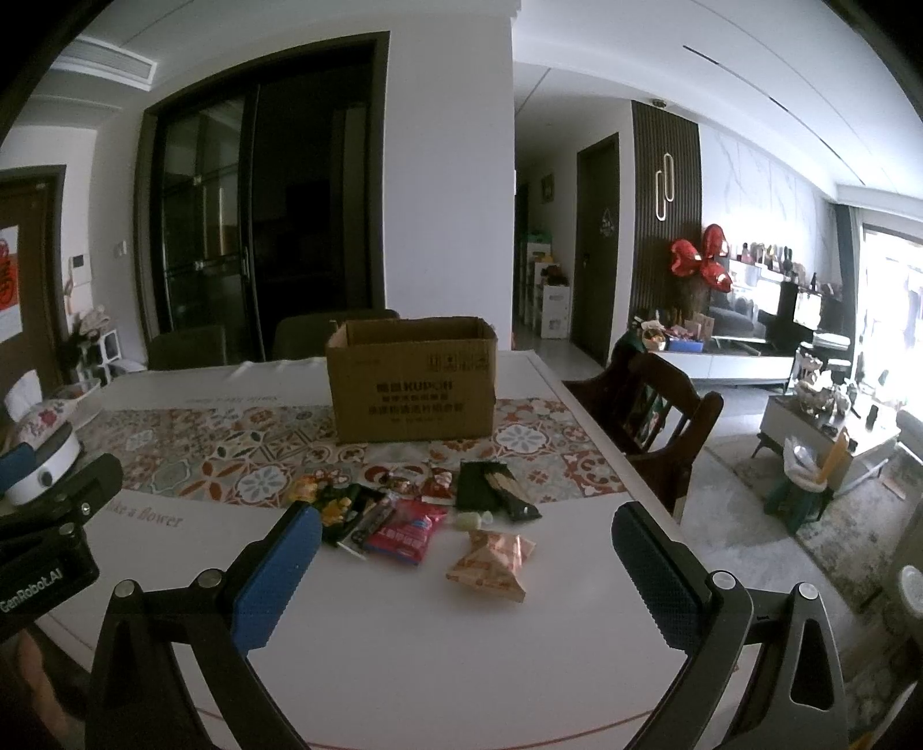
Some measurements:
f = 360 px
> Tell me how wide the box near (421, 378) is. (in centimetres) Round it.
Approximately 23 cm.
> What depth does the camera see the box near (421, 378) at? (in centimetres) Round it.
Depth: 47 cm.
> Using depth, how far is the box near (421, 378) from the tan biscuit packet near (495, 558)? (in centimetres) Round it.
approx 27 cm
